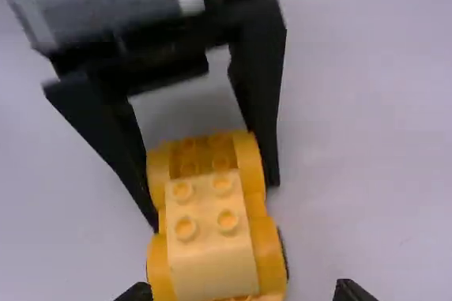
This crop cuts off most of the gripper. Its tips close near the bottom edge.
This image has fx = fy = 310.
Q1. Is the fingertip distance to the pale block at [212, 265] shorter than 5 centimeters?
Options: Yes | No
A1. Yes

